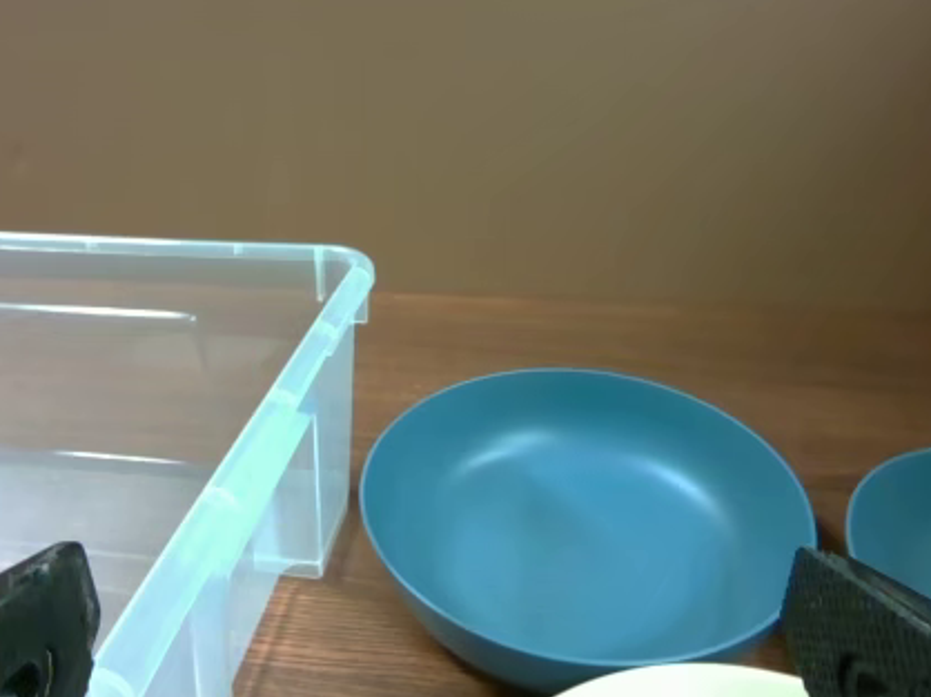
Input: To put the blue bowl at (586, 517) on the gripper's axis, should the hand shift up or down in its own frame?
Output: Down
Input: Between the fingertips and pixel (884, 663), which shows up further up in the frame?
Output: The fingertips
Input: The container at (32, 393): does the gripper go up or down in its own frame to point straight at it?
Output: Down
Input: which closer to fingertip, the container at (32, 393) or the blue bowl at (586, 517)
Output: The blue bowl
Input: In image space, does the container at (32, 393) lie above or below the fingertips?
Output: Above
